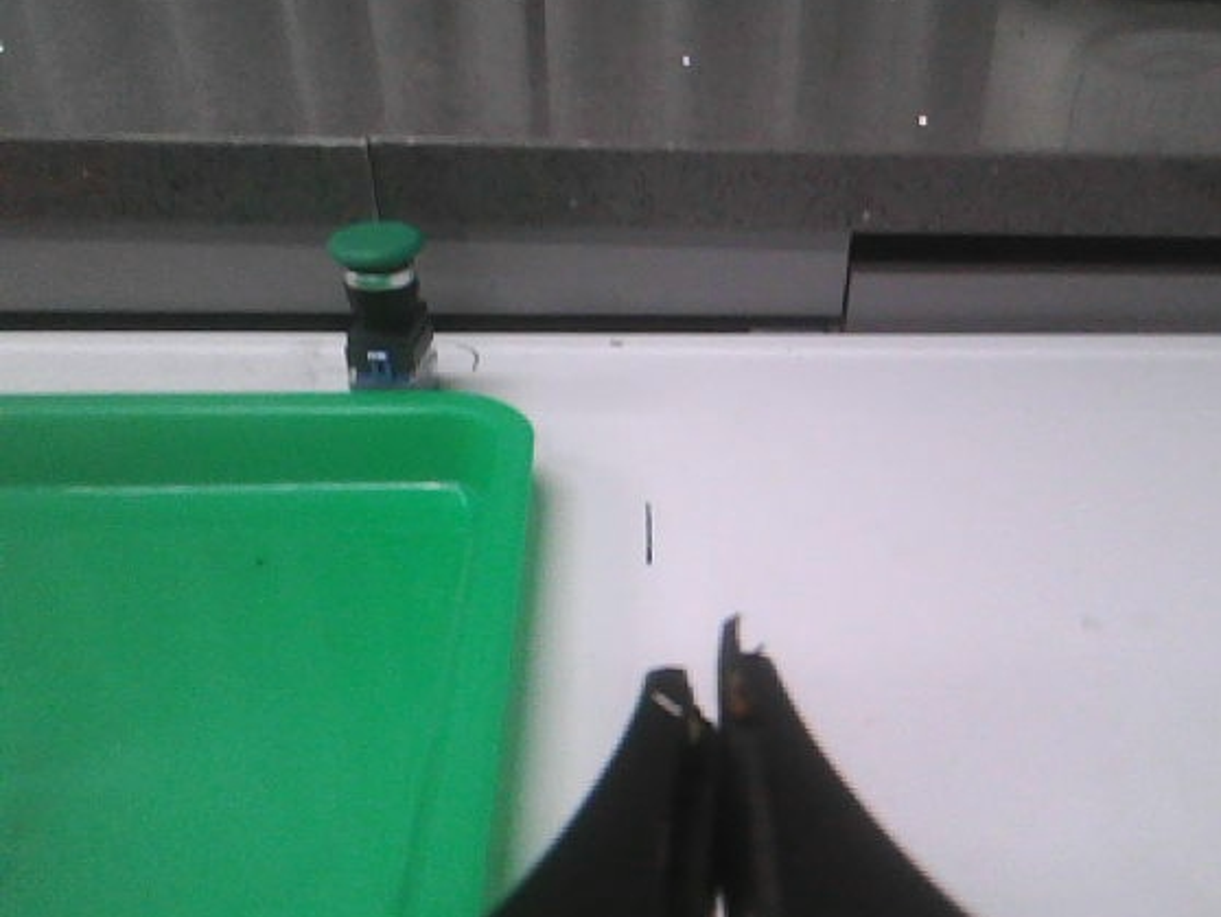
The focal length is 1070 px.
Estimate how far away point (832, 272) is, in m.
0.540
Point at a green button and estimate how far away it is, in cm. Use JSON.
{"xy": [366, 246], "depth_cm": 43.6}
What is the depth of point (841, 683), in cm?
33.9
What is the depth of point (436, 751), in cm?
27.4
